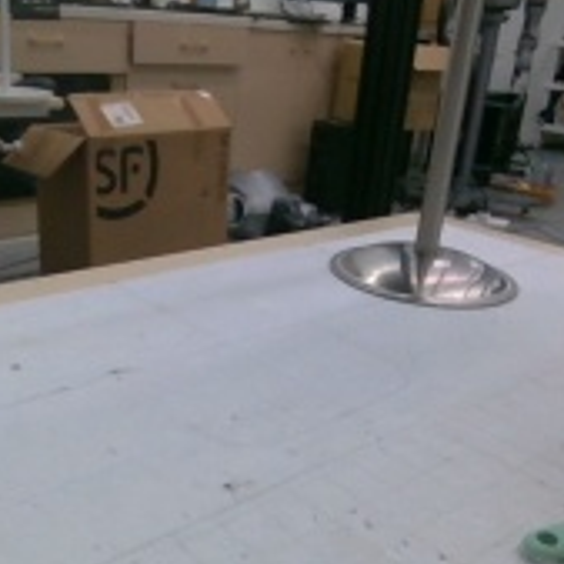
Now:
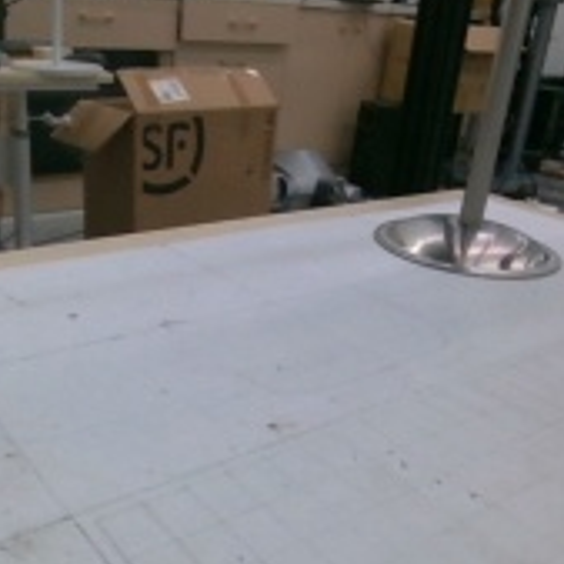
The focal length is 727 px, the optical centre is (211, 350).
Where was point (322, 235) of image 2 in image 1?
[277, 267]
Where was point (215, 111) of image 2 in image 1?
[168, 134]
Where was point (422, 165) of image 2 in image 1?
[376, 183]
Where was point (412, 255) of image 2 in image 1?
[367, 285]
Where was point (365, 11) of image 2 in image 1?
[314, 32]
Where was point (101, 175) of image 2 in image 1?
[55, 200]
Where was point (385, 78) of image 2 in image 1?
[336, 97]
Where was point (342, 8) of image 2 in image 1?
[291, 29]
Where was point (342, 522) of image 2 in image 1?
out of view
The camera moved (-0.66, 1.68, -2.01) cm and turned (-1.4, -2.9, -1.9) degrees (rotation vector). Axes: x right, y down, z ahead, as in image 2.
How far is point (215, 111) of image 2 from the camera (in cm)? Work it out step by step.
In image 1: (168, 134)
Lens distortion: small
With the camera's turn undone = (168, 134) rotated by (1.4, 2.9, 1.9) degrees = (212, 114)
Parallax in x = 212 - 215 = -3 px, too small to triangulate
Depth ~ 196.1 cm
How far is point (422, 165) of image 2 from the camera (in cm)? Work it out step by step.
In image 1: (376, 183)
Lens distortion: small
With the camera's turn undone = (376, 183) rotated by (1.4, 2.9, 1.9) degrees = (422, 168)
Parallax in y = 168 - 165 = 3 px, too small to triangulate
Depth ~ 167.2 cm
